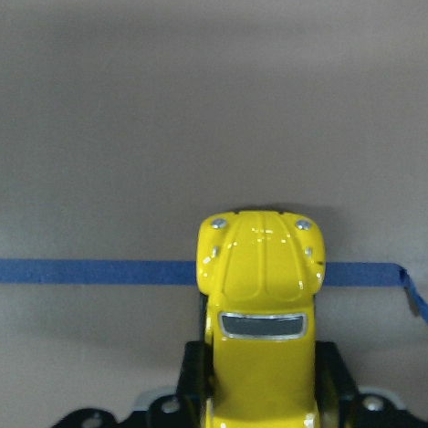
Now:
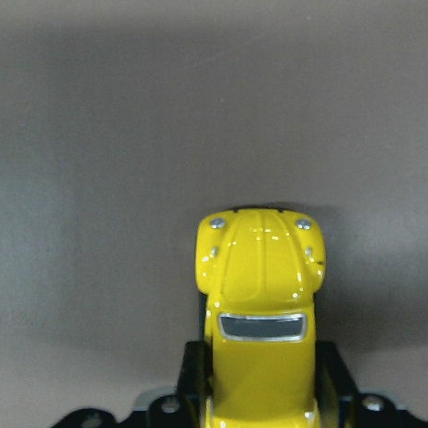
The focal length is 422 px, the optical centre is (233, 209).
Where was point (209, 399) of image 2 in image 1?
moved
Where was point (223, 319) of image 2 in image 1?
moved
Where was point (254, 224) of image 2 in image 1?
moved
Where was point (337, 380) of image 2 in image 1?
on the gripper
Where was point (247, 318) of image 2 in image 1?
moved
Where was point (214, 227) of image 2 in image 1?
moved
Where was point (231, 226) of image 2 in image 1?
moved
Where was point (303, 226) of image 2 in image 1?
moved
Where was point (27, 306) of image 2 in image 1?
out of view
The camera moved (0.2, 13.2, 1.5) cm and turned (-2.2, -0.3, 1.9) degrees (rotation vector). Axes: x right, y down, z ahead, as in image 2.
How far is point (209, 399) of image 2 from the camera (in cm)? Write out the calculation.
Same point in image 1: it moved, so can't triangulate
Depth ≈ 14.3 cm
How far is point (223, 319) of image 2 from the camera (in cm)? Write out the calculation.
Same point in image 1: it moved, so can't triangulate
Depth ≈ 14.1 cm
